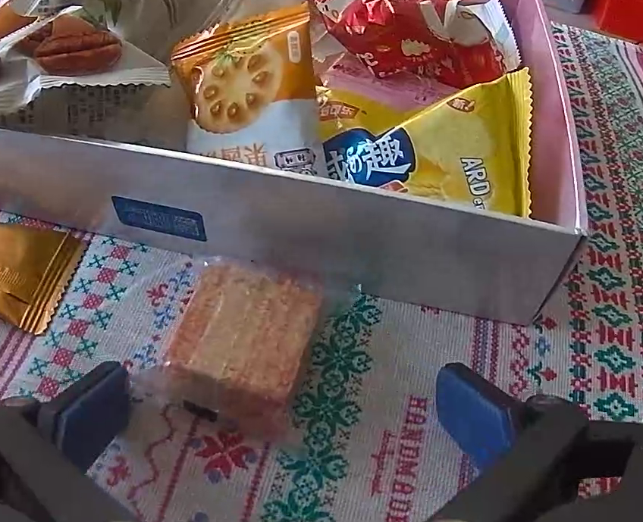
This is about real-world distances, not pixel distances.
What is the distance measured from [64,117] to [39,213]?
0.148ft

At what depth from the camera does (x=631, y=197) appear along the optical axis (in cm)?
22.0

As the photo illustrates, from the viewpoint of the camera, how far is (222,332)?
143 millimetres

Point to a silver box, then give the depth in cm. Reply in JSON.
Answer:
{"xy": [362, 241], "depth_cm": 15.9}

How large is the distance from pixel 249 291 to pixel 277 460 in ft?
0.153

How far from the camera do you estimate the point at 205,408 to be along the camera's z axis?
151mm

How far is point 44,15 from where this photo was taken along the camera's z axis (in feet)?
0.568

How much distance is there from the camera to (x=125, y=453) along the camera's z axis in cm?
14.1

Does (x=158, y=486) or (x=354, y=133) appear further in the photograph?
(x=354, y=133)

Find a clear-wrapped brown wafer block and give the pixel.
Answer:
[243, 339]

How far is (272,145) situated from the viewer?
0.530 ft

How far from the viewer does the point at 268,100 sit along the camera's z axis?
15.9 cm

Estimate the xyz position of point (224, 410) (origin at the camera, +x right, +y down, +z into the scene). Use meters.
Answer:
(-0.025, 0.039, 0.143)

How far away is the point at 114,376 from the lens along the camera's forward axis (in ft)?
0.383

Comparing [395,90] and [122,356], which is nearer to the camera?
[122,356]

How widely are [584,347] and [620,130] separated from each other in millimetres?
135

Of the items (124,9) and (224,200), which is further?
(124,9)

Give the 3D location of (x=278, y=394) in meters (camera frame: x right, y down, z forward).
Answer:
(-0.010, 0.033, 0.135)

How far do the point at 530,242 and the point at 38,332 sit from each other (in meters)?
0.150
